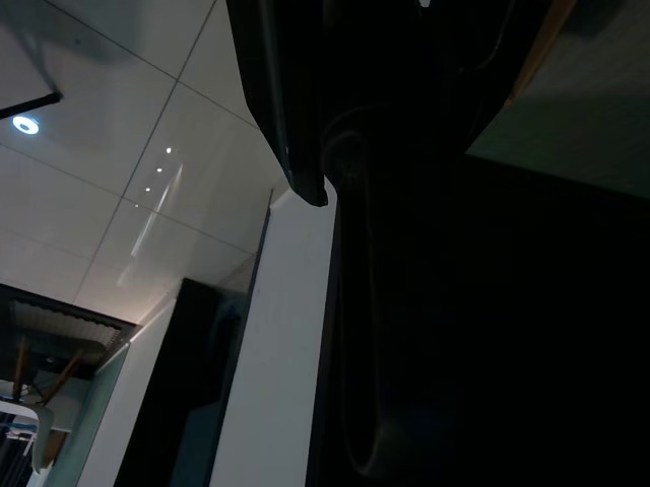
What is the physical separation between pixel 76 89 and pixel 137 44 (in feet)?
0.75

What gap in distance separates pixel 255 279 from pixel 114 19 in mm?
643

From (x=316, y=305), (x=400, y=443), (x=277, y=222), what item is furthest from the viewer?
(x=277, y=222)

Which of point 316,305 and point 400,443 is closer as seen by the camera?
point 400,443

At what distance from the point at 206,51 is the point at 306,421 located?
0.77 metres

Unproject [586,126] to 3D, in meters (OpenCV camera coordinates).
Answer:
(0.603, -0.287, 0.924)

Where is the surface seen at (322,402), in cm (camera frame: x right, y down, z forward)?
(-0.5, 23.1, 61.1)

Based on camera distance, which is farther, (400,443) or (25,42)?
(25,42)

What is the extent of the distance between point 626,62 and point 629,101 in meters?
0.10

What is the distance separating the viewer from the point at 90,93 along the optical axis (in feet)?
3.20

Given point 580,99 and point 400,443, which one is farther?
point 580,99

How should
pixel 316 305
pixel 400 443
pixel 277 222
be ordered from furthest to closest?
1. pixel 277 222
2. pixel 316 305
3. pixel 400 443

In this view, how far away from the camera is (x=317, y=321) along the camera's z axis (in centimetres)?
71.9

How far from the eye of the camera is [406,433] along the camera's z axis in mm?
86

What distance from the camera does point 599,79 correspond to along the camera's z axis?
0.84m

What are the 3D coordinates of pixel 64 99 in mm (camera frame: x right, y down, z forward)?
(-651, -376, 997)

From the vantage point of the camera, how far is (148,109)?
100.0 centimetres

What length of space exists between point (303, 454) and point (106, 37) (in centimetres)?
91.7

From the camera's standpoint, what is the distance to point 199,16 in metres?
0.81

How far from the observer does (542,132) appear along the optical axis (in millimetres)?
946

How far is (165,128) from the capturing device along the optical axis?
1049mm

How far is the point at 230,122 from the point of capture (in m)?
1.01

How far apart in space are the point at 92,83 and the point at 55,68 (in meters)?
0.08
